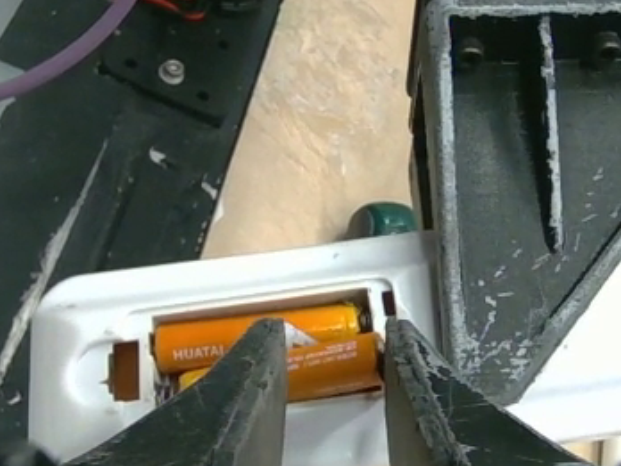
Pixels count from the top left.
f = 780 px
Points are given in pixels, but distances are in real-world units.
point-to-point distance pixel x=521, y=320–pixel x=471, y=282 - 1.2 cm
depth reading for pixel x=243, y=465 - 7.8 cm
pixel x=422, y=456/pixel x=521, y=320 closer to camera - pixel x=422, y=456
